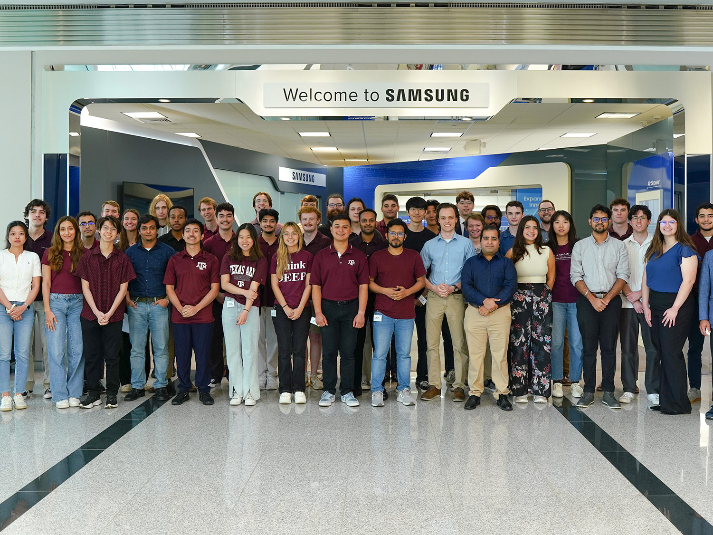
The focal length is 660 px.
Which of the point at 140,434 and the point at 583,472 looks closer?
the point at 583,472

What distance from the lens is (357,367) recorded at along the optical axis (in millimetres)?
5596

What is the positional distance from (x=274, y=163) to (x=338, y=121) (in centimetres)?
362

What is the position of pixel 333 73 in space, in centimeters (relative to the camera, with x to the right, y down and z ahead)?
(-23, -195, 667)

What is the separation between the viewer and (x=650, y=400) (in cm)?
531

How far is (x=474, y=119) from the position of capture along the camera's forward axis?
6.86 m

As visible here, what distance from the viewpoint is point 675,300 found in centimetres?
486

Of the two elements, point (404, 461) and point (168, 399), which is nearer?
point (404, 461)

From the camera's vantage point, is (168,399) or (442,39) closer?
(168,399)

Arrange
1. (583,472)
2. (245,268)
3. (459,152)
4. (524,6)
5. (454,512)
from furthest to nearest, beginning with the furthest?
(459,152) → (524,6) → (245,268) → (583,472) → (454,512)

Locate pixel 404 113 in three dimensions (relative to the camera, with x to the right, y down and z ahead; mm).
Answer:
(490, -1564, 6703)

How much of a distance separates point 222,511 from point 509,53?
17.5 feet

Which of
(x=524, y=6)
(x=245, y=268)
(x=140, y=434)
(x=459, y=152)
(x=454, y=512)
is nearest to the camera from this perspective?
(x=454, y=512)

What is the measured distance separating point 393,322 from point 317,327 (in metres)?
0.86

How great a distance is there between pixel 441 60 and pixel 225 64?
7.20ft

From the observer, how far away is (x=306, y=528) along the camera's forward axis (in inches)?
114

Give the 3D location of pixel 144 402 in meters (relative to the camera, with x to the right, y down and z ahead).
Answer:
(-1.72, 1.10, 5.42)

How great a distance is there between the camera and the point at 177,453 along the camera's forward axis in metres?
4.01

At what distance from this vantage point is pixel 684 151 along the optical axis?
6567mm

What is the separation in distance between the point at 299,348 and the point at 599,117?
5.46 metres

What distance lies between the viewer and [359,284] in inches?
205

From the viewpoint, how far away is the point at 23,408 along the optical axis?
528 cm

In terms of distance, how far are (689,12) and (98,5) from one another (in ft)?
19.7
